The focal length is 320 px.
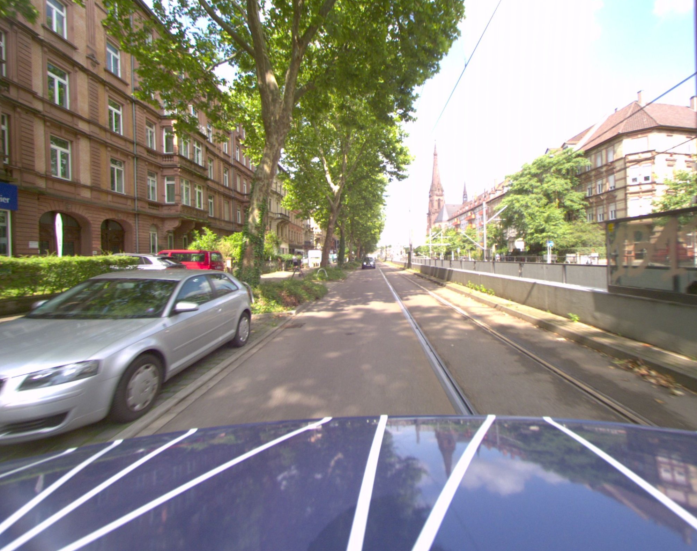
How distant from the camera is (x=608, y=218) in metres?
37.3

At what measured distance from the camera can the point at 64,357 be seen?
326 cm

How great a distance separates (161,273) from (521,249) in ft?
171

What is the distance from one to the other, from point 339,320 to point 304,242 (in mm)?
66629

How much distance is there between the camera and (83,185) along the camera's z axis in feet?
62.5

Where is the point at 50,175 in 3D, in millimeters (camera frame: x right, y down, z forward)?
(-14520, -5016, 17309)

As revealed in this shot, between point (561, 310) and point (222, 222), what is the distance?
1349 inches

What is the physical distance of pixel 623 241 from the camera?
4396 mm

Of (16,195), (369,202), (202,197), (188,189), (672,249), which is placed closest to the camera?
(672,249)

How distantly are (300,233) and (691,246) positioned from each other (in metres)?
69.3

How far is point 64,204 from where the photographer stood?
58.9 ft

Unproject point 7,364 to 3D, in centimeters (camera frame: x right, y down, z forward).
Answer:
(-286, 74, 312)

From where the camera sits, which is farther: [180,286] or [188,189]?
[188,189]

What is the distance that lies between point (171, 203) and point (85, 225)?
21.3ft

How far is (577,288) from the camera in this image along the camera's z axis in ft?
55.9

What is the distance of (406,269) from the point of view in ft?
111

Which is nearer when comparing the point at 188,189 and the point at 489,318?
the point at 489,318

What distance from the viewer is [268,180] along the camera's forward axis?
9544 mm

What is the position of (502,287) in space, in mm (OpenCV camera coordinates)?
(4677, 372, 9113)

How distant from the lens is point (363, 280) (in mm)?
22403

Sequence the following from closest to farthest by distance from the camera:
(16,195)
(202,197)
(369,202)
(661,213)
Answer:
(16,195) < (661,213) < (202,197) < (369,202)

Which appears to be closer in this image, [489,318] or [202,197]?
[489,318]

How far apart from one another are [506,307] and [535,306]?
122cm
